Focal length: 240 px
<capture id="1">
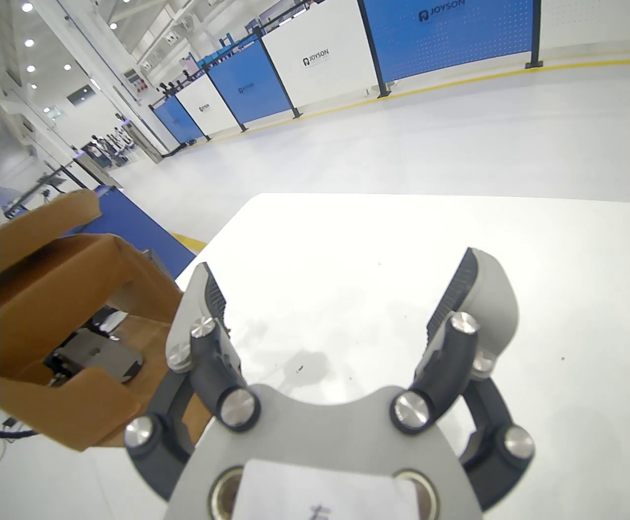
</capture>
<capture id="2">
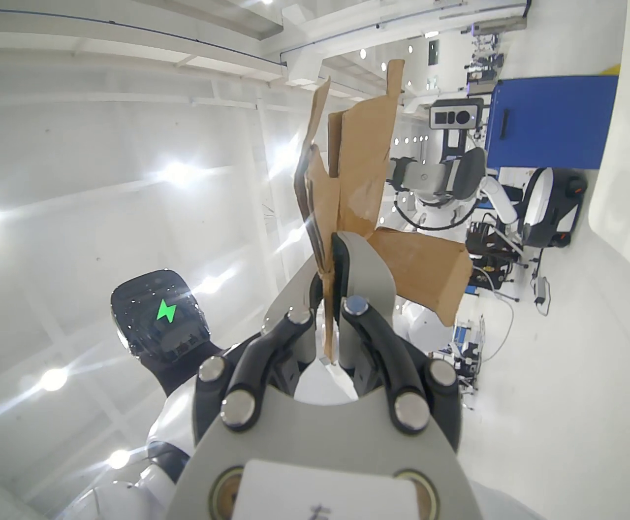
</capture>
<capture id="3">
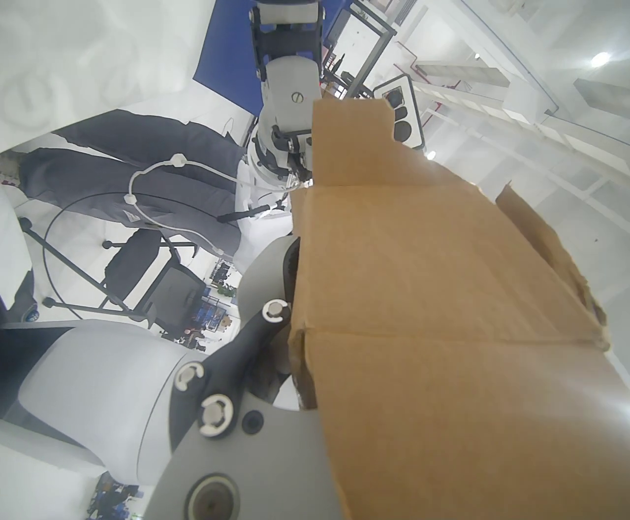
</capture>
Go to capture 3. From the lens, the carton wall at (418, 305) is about 0.07m away.
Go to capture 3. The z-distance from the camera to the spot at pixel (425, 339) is 0.07m.
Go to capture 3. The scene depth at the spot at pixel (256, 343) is 0.08m.
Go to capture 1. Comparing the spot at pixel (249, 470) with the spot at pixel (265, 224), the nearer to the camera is the spot at pixel (249, 470).
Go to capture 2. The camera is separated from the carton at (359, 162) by 0.12m.
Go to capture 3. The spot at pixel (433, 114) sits 6.29m from the camera.
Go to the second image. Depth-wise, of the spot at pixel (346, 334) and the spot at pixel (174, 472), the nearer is the spot at pixel (346, 334).
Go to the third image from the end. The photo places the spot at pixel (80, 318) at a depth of 0.10m.
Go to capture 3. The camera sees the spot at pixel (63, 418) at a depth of 0.30m.
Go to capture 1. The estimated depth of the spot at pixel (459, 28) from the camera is 2.07m.
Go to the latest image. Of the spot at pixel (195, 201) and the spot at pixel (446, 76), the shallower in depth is the spot at pixel (195, 201).
